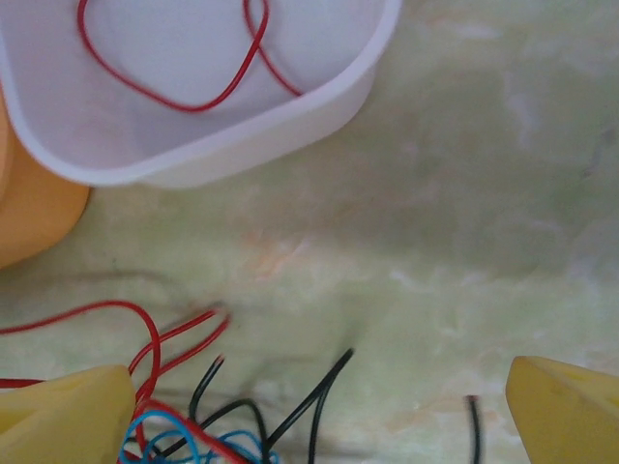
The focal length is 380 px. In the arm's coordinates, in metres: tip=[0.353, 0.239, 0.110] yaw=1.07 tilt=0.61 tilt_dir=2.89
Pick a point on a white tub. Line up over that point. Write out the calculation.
White tub: pixel (271, 145)
Where the gripper would land: (351, 336)
Gap right in the image ≈ -0.027 m
Gap up in the image ≈ 0.083 m
Image right, in the arm's axes = (cos(yaw), sin(yaw)) = (cos(1.07), sin(1.07)) = (0.480, 0.877)
Image up, in the arm's axes = (-sin(yaw), cos(yaw)) = (-0.877, 0.480)
Move = gap right × image right + gap up × image up = -0.027 × (0.480, 0.877) + 0.083 × (-0.877, 0.480) = (-0.086, 0.016) m
Target = tip + move = (0.353, 0.239) + (-0.086, 0.016) = (0.267, 0.255) m
Distance to move = √((-0.086)² + 0.016²) = 0.087 m
Already lined up (within 0.02 m)? 0.087 ≥ 0.02, so no
